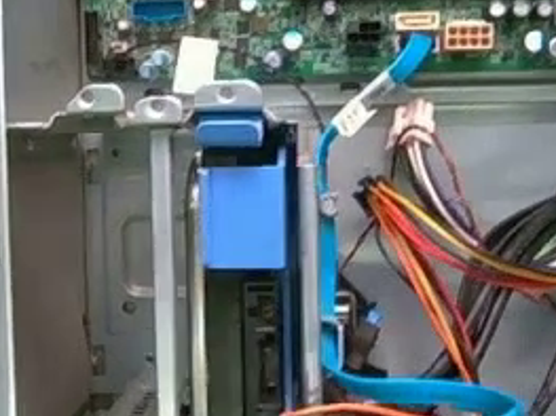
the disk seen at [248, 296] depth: 0.220 metres.
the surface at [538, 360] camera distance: 0.366 metres.
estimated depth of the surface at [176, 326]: 0.223 metres.
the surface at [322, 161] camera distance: 0.300 metres.
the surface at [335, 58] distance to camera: 0.348 metres.
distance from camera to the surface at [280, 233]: 0.214 metres.
